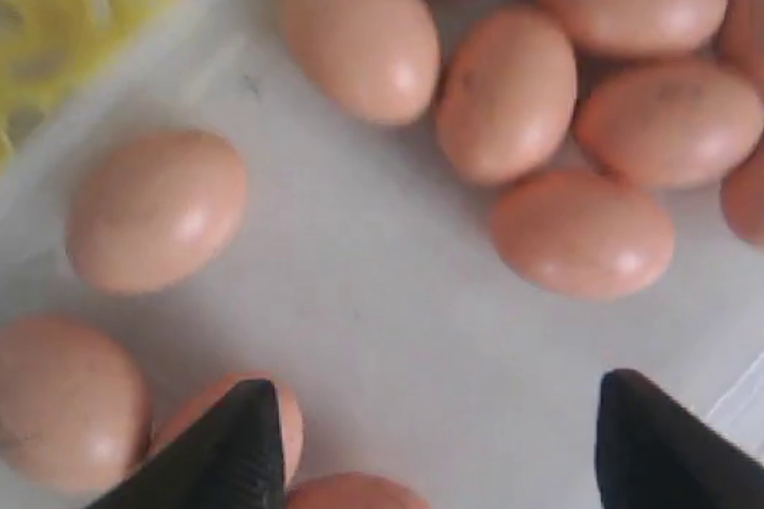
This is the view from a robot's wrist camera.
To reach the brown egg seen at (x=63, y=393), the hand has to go left.
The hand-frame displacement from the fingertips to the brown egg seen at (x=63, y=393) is 104 mm to the left, 40 mm down and 74 mm forward.
